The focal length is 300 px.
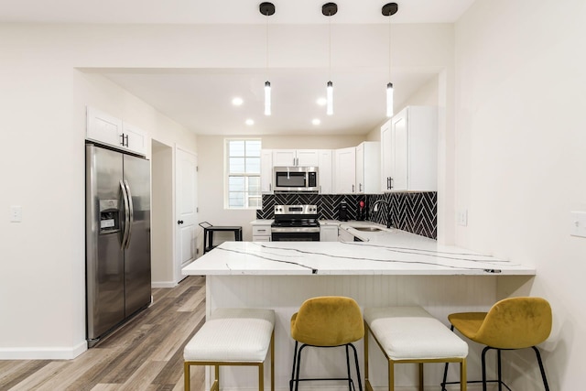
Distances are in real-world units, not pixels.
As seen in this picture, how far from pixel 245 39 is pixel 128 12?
2.81 ft

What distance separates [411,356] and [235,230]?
13.4 ft

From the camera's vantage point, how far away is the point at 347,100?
138 inches

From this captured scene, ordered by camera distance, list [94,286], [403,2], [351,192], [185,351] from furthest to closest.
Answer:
[351,192] → [94,286] → [403,2] → [185,351]

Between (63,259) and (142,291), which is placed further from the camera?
(142,291)

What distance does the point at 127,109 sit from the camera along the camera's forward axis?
3.25m

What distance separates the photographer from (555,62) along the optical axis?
1.49 meters

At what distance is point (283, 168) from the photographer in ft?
16.1

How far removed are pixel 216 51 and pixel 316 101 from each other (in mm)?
1519

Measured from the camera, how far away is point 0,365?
2279 millimetres

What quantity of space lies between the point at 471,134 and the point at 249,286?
1.92 m

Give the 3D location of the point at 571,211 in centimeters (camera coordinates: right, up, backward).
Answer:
(132, -8, -141)

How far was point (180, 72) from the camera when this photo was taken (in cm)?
246

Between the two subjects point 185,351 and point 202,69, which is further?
point 202,69

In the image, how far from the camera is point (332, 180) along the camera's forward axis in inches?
198

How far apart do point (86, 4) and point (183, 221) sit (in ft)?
10.4

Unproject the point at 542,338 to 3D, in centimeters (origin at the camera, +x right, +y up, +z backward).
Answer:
(119, -68, -142)

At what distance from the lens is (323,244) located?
8.25ft

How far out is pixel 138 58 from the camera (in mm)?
2332

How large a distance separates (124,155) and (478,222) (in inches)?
124

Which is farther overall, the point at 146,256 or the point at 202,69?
the point at 146,256

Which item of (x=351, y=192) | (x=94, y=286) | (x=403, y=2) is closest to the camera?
(x=403, y=2)

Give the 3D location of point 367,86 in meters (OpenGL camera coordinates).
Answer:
(0.77, 1.13, -3.09)
